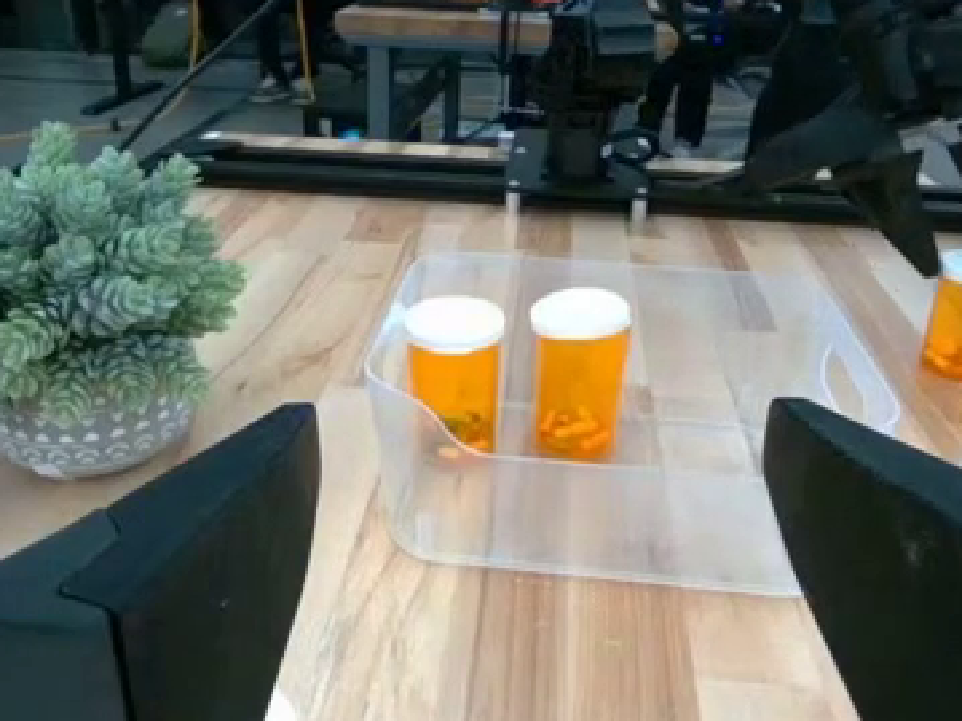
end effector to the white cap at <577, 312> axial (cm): 28.4
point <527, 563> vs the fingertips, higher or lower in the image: lower
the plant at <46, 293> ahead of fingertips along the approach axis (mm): 220
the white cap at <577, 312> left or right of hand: right
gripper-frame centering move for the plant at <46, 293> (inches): left: 7.0, then down: 2.4
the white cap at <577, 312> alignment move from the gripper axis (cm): right: 3.8, then down: 9.3
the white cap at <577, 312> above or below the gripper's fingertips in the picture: above
